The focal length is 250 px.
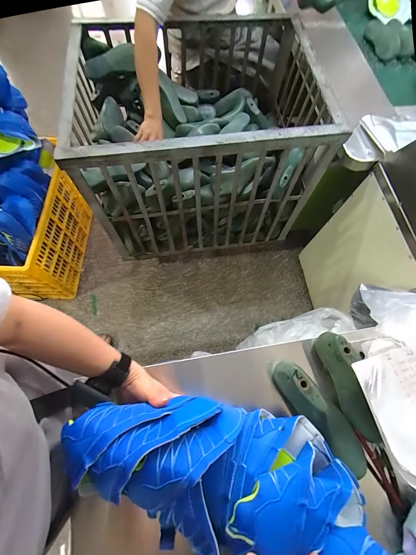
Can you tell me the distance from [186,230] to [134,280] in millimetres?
504

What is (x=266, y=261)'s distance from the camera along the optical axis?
1463 mm

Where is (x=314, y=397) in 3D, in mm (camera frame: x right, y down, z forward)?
(177, 198, 415)

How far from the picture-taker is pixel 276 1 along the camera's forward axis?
46.54 inches

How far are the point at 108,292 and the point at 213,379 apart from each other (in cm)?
99.5

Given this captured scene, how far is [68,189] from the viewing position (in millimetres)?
1219

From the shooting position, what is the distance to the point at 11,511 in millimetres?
184

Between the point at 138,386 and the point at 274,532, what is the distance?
26.1cm

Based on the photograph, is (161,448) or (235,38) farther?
(235,38)

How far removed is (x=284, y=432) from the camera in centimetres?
40.2

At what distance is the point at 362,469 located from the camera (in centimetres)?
43.2

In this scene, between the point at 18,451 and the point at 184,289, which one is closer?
the point at 18,451

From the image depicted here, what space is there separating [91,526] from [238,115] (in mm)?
1264

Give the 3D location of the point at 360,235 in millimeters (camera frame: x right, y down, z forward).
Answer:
(542, -151, 891)

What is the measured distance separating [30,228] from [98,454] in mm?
977

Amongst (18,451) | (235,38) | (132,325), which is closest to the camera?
(18,451)

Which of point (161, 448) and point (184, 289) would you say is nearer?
point (161, 448)

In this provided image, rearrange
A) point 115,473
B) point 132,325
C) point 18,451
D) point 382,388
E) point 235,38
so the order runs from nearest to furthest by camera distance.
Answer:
point 18,451, point 115,473, point 382,388, point 235,38, point 132,325

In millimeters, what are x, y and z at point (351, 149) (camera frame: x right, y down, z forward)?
(486, -434, 847)

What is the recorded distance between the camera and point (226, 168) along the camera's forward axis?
2.869 feet

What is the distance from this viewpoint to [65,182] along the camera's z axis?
1203 mm

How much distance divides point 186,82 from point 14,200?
844 mm

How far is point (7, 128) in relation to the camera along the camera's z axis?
39.57 inches
